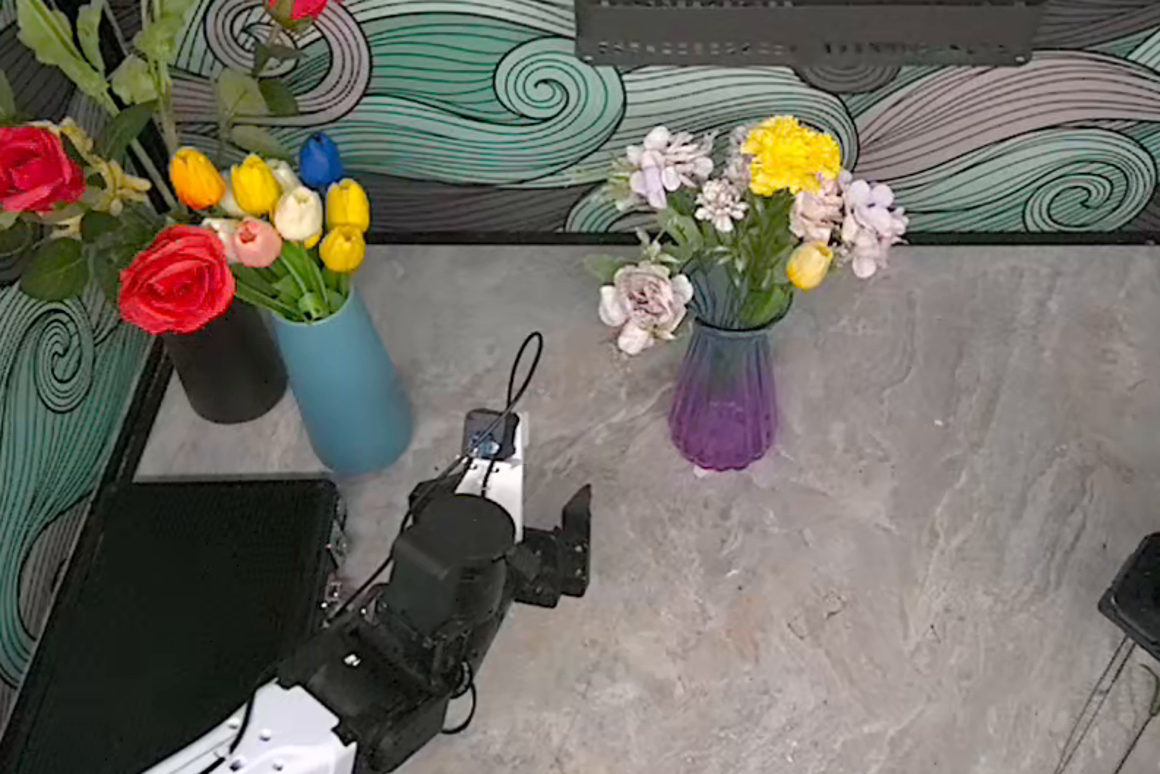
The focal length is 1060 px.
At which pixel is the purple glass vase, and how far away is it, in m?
(720, 425), 0.991 m
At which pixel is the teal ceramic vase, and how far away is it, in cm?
(353, 395), 95.1 cm
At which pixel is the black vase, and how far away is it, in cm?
(243, 372), 104.4 cm
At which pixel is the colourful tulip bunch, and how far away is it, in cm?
(293, 230), 77.2 cm
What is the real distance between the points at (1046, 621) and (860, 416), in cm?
25.6
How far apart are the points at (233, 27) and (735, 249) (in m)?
0.580
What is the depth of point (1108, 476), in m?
1.028
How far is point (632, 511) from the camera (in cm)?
101.1
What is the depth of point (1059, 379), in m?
1.113
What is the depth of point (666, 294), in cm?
78.6
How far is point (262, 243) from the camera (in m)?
0.754
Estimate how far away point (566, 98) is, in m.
1.145
